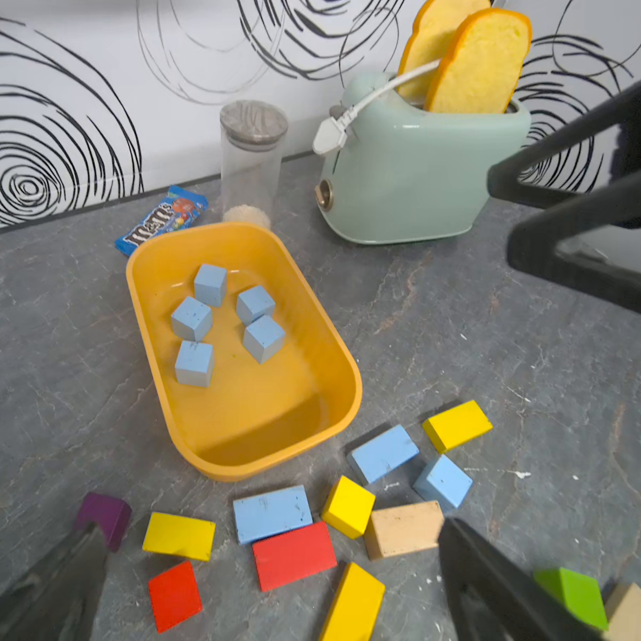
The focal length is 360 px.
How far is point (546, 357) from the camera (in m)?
0.432
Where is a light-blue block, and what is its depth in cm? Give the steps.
Location: (271, 513)
Edges: (235, 523), (308, 505)
Size in pixels = √((308 − 235)² + (523 − 505)²) = 75 px
Physical size ≈ 5.9 cm
Depth = focal length × physical size / size in pixels = 360 × 5.9 / 75 = 28.3 cm
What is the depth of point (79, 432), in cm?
31.7
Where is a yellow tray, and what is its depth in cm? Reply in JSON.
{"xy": [268, 410], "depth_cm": 34.7}
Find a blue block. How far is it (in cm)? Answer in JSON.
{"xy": [442, 484], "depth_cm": 30.1}
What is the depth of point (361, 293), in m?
0.455
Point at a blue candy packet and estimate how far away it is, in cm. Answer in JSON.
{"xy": [182, 205], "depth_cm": 48.5}
